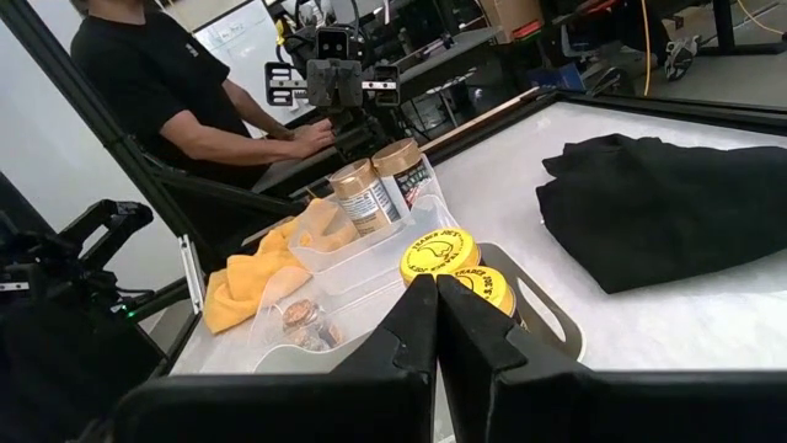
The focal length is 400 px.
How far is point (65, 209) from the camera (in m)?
2.373
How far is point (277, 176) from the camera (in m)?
1.091
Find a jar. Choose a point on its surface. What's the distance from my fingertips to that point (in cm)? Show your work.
Where the fingertips would meet: at (439, 291), depth ≈ 10.9 cm
Jar: at (444, 252), depth ≈ 23.6 cm
Forward = object depth - fingertip depth = 23.6 - 10.9 = 12.7 cm
Right of the fingertips ≈ 1.5 cm
Down from the fingertips ≈ -0.1 cm
Straight-line distance = √(forward² + right² + down²) = √(12.7² + 1.5² + (-0.1)²) = 12.8 cm
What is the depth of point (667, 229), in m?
0.289
